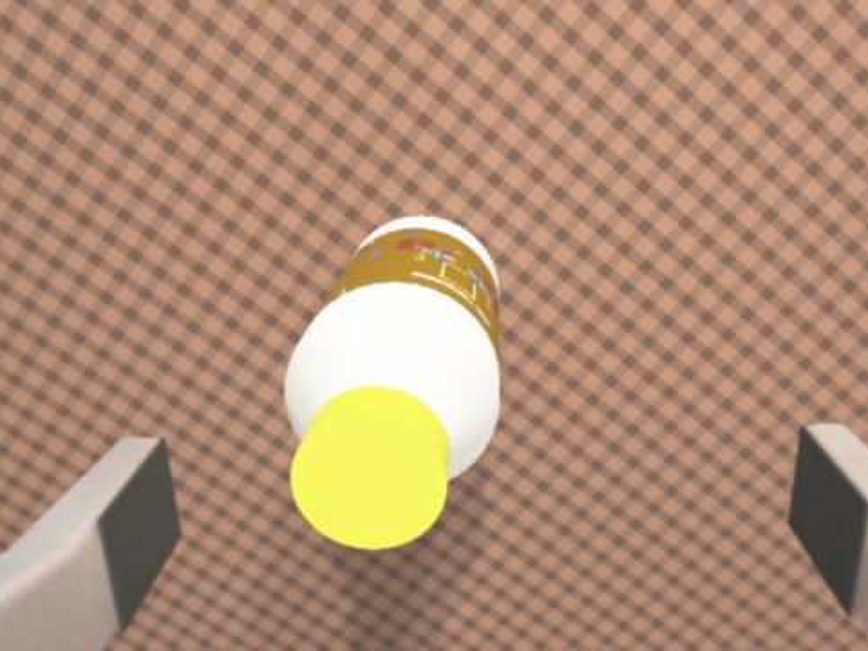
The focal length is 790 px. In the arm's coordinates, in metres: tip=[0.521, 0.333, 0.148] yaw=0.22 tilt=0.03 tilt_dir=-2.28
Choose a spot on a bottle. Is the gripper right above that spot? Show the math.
Bottle: pixel (395, 384)
Spot straight below the gripper: (491, 251)
Gap right in the image ≈ -0.018 m
Gap up in the image ≈ 0.001 m
Image right, in the arm's axes = (cos(yaw), sin(yaw)) = (cos(0.22), sin(0.22)) = (0.976, 0.218)
Image up, in the arm's axes = (-sin(yaw), cos(yaw)) = (-0.218, 0.976)
Move = gap right · image right + gap up · image up = -0.018 · (0.976, 0.218) + 0.001 · (-0.218, 0.976) = (-0.018, -0.003) m
Goal = tip + move = (0.521, 0.333) + (-0.018, -0.003) = (0.503, 0.330) m
Length of the move = √((-0.018)² + (-0.003)²) = 0.018 m
Lined up (within 0.02 m)? 0.018 < 0.02, so yes
